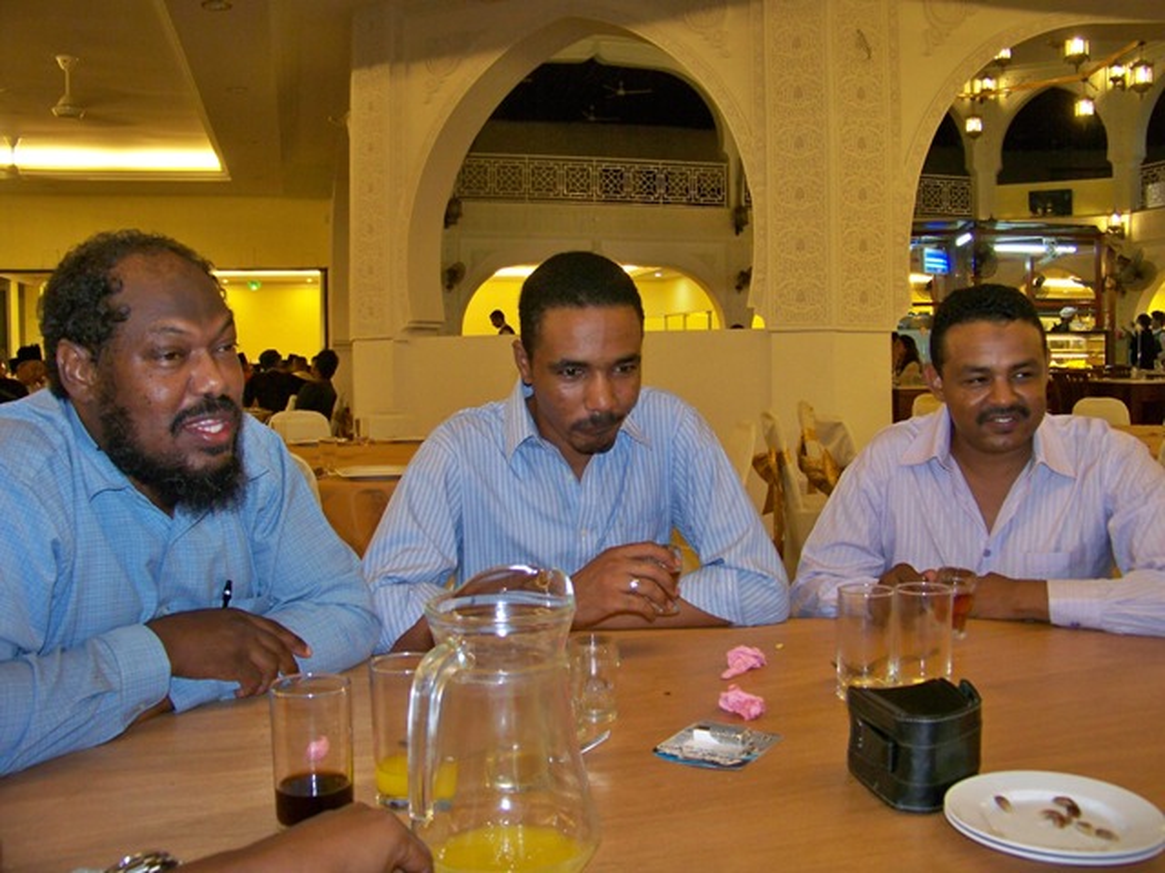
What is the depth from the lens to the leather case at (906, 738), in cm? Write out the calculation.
Opposite edges: (847, 746), (981, 746)
Physical size parallel to the image plane: about 11.5 cm
Size in pixels = 981 - 847 = 134 px
Focal length: about 1110 px
Depth = focal length * physical size / size in pixels = 1110 * 11.5 / 134 = 95.3 cm
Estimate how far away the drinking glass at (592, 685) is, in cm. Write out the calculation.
Opposite edges: (577, 632), (589, 751)
Physical size parallel to the image plane: about 12.3 cm
Size in pixels = sqrt((589 - 577)^2 + (751 - 632)^2) = 120 px
Depth = focal length * physical size / size in pixels = 1110 * 12.3 / 120 = 113.8 cm
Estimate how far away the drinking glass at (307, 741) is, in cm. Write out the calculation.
Opposite edges: (308, 675), (313, 817)
Physical size parallel to the image plane: about 11.5 cm
Size in pixels = sqrt((313 - 308)^2 + (817 - 675)^2) = 142 px
Depth = focal length * physical size / size in pixels = 1110 * 11.5 / 142 = 89.9 cm
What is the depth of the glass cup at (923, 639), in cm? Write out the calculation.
Opposite edges: (923, 581), (921, 682)
Physical size parallel to the image plane: about 11.4 cm
Size in pixels = sqrt((923 - 921)^2 + (682 - 581)^2) = 101 px
Depth = focal length * physical size / size in pixels = 1110 * 11.4 / 101 = 125.3 cm
